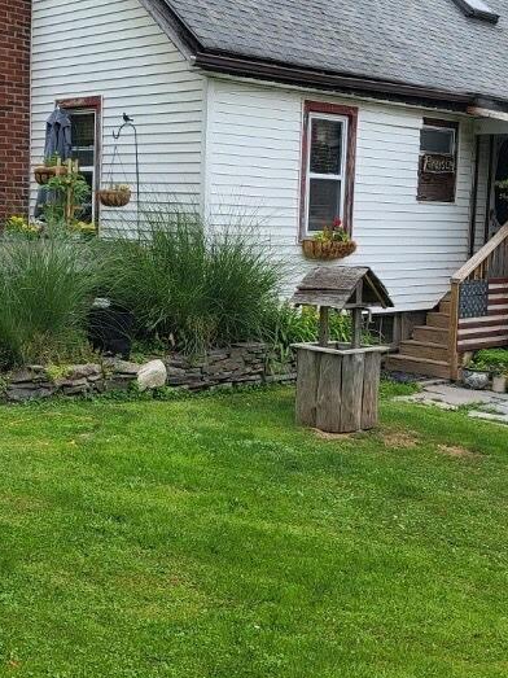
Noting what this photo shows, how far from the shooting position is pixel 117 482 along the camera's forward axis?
5.74m

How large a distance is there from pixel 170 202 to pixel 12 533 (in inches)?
247

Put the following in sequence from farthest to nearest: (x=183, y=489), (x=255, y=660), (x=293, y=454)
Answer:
1. (x=293, y=454)
2. (x=183, y=489)
3. (x=255, y=660)

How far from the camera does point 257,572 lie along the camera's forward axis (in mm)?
4473

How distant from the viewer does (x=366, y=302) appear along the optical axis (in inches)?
313

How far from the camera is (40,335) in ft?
27.2

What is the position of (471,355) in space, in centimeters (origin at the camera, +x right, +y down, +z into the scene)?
(279, 21, 1204)

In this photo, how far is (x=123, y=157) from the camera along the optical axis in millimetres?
11259

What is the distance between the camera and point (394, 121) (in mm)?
11899

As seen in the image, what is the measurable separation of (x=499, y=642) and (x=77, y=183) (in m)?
8.43

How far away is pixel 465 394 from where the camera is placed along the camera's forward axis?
10683mm

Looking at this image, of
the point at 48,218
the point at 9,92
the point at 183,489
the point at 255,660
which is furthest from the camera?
the point at 9,92

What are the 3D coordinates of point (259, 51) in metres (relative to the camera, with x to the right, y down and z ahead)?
(0.06, -3.15, 10.09)

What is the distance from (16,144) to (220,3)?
3.61 m

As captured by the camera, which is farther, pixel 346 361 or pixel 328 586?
pixel 346 361

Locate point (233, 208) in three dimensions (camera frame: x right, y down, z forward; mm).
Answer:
(-224, -1462, 10375)

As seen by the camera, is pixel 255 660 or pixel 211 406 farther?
pixel 211 406

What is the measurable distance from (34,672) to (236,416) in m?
4.59

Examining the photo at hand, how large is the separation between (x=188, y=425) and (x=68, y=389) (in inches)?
52.5

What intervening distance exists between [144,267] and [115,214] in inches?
95.0

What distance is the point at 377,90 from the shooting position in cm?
1135

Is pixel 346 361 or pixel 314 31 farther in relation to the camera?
pixel 314 31

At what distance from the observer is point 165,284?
902cm
